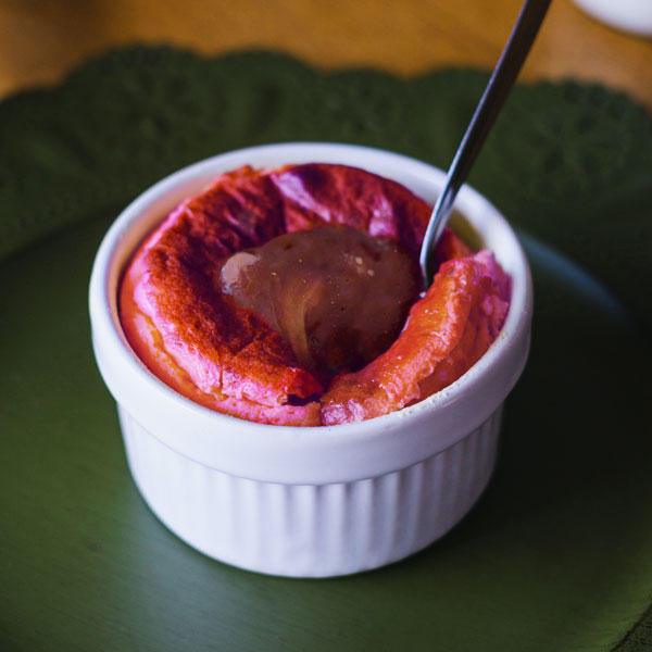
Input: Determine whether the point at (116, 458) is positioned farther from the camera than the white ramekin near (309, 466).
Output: yes
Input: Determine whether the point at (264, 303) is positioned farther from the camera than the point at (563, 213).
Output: no
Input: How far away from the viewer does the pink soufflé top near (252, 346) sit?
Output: 31.3 centimeters
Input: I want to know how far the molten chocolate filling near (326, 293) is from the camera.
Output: 31.9 centimeters
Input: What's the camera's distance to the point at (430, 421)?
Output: 30.4 centimeters
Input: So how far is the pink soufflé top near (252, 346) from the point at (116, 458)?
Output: 6.0 centimeters
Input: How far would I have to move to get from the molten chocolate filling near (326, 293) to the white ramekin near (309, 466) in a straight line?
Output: 3.8 centimeters
